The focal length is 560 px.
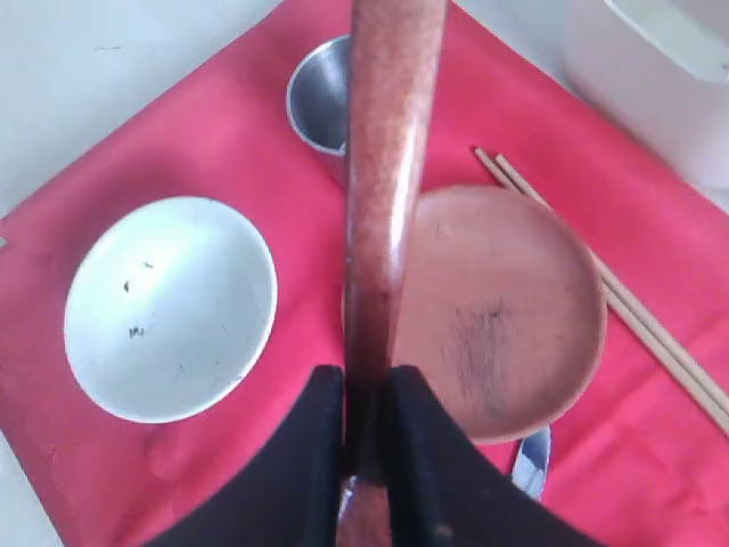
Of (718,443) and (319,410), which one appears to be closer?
(319,410)

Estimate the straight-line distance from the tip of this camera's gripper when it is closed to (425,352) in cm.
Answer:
21.3

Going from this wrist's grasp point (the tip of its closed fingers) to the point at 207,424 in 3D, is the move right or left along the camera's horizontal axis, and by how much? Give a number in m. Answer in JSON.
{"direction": "left", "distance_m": 0.095}

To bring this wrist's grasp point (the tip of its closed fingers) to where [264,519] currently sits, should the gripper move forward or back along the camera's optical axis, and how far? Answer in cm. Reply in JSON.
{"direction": "back", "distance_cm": 5.5}

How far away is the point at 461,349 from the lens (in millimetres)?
326

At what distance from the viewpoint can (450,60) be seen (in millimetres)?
393

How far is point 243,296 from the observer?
1.180ft

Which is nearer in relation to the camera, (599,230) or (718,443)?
(718,443)

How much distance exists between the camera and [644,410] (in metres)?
0.30

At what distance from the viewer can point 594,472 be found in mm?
297

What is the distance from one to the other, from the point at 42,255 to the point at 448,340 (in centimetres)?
28.8

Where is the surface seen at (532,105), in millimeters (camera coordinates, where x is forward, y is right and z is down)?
(369, 111, -95)

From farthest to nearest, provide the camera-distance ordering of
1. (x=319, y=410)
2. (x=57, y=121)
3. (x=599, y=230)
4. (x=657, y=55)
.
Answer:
1. (x=57, y=121)
2. (x=599, y=230)
3. (x=657, y=55)
4. (x=319, y=410)

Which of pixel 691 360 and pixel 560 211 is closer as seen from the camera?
pixel 691 360

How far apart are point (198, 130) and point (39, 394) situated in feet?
0.68

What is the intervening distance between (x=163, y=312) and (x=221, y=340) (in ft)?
0.15

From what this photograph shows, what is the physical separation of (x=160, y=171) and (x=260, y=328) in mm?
159

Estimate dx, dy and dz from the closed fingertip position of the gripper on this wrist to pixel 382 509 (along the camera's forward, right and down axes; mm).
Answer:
(-4, 3, 19)

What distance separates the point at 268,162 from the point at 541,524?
0.36m

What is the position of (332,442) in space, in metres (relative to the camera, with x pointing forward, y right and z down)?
(0.089, -0.005, 0.030)

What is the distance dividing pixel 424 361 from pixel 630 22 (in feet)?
0.69

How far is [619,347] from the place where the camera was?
31.6 centimetres

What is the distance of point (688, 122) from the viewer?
0.30 metres

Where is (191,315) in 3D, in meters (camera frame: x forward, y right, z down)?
(0.366, -0.111, 0.041)

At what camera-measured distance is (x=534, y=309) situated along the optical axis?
1.067ft

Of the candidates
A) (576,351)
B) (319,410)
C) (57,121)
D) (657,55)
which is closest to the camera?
(319,410)

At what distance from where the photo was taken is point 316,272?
14.41 inches
